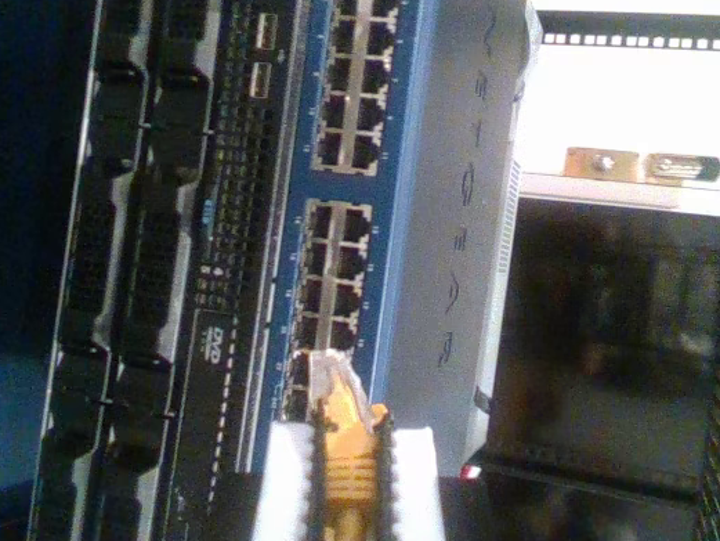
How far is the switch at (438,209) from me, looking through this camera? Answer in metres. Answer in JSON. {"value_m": 0.377}
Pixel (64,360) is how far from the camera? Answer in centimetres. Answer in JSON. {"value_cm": 33.9}
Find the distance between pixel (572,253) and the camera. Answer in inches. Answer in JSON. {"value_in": 36.8}
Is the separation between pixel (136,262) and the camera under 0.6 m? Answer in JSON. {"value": true}
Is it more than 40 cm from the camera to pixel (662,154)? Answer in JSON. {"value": true}
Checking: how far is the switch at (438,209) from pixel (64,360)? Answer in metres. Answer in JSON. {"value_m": 0.171}
